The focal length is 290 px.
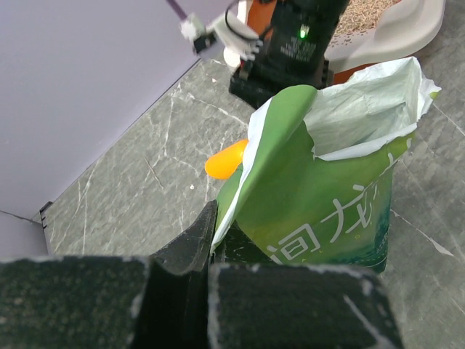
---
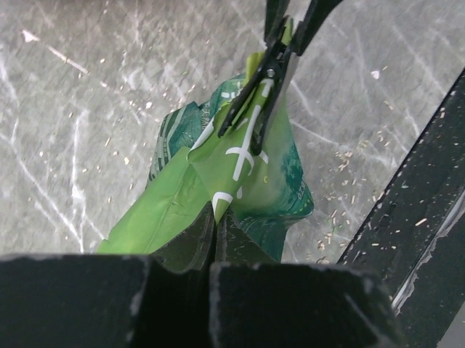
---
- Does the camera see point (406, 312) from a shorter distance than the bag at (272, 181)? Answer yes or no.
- no
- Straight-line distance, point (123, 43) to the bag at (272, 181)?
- Looks like 255 mm.
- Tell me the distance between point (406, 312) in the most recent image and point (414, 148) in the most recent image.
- That's roughly 164 mm.
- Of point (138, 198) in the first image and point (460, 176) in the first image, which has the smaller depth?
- Point (460, 176) in the first image sits closer.
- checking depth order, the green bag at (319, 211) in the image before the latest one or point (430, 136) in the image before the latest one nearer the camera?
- The green bag at (319, 211) in the image before the latest one is closer.
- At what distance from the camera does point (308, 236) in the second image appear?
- About 288 mm from the camera.
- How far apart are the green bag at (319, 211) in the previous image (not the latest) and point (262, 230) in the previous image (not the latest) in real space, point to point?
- Around 41 mm, point to point.
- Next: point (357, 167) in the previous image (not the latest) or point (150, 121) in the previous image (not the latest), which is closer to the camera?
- Point (357, 167) in the previous image (not the latest) sits closer.
